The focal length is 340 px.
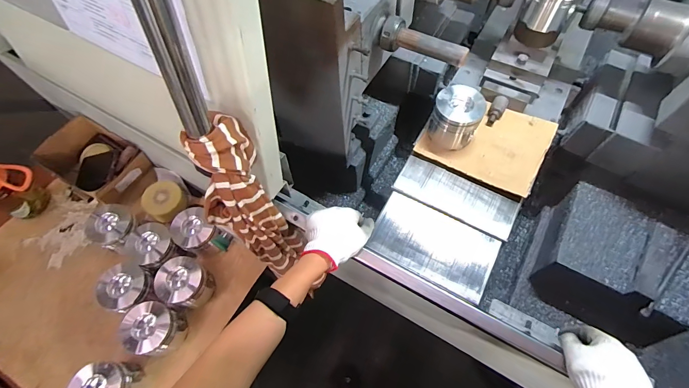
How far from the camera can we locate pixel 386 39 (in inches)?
24.49

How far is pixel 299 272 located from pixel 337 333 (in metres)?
0.900

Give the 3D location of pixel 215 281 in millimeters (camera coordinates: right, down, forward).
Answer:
(-292, 199, 759)

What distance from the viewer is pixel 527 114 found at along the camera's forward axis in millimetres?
728

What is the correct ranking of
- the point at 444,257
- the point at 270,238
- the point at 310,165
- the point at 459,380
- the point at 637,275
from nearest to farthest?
the point at 270,238, the point at 444,257, the point at 637,275, the point at 310,165, the point at 459,380

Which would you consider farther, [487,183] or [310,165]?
[310,165]

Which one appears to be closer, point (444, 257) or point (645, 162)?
point (444, 257)

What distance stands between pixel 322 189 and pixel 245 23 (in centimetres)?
71.9

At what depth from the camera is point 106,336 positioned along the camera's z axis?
732mm

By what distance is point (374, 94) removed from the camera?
96.7 cm

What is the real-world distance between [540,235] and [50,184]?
1248 mm

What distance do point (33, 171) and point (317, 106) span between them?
68.2 centimetres

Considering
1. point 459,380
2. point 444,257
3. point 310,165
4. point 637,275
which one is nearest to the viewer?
point 444,257

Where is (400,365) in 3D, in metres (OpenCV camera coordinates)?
(0.217, 0.660, 1.292)

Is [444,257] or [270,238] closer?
[270,238]

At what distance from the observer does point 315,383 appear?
123.7 centimetres

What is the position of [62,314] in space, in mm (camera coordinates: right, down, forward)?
(-605, 258, 719)

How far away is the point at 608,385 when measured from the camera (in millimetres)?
402

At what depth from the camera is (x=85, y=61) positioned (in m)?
0.892

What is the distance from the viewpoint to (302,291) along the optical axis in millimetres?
475

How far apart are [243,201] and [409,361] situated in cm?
111.9

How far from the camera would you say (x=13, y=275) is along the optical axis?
742 mm

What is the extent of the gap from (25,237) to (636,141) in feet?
4.453
